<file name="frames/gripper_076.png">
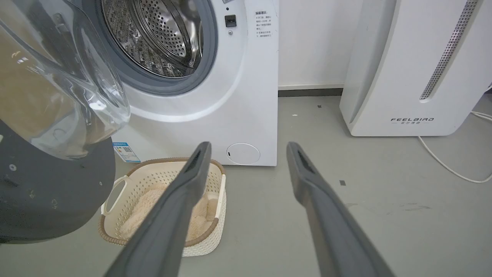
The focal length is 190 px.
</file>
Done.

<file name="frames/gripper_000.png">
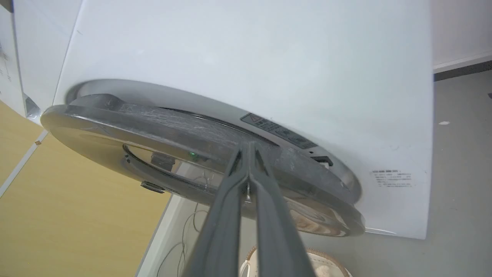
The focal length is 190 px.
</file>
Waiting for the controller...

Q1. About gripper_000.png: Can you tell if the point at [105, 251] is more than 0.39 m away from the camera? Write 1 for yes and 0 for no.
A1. 1

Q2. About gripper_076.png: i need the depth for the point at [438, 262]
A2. The camera is 0.424 m from the point at [438, 262].

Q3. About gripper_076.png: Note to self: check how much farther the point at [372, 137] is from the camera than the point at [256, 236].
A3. Estimated 0.227 m.

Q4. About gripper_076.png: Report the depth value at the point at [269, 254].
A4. 0.487 m or so.

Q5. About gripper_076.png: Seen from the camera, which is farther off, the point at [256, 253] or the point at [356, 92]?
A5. the point at [356, 92]

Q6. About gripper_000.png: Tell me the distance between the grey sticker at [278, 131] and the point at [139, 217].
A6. My estimate is 1.177 m.

